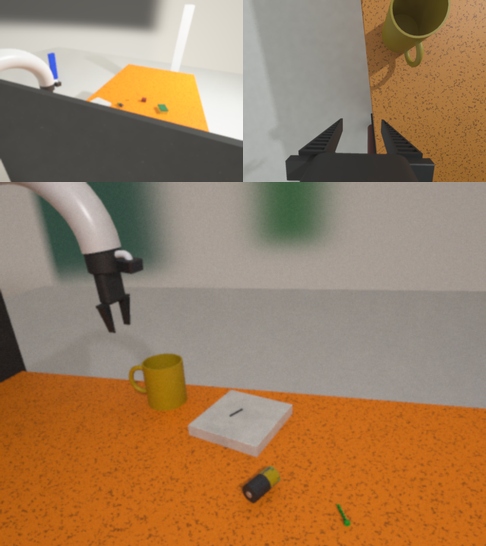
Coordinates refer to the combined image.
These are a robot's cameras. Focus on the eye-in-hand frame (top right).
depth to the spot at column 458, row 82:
24 centimetres
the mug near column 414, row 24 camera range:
22 centimetres
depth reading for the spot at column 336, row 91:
101 centimetres
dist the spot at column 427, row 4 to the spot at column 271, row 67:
127 centimetres
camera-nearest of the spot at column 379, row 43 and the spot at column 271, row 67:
the spot at column 379, row 43
